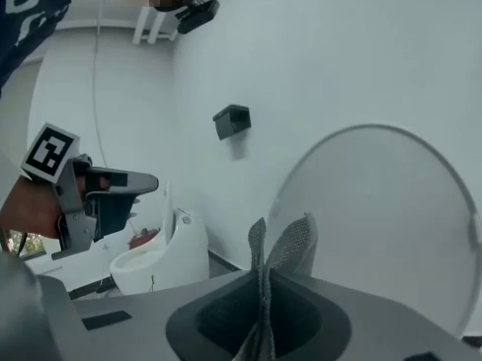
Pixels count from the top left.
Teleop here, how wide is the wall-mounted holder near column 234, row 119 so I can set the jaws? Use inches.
5.3

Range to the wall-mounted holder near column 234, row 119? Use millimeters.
680

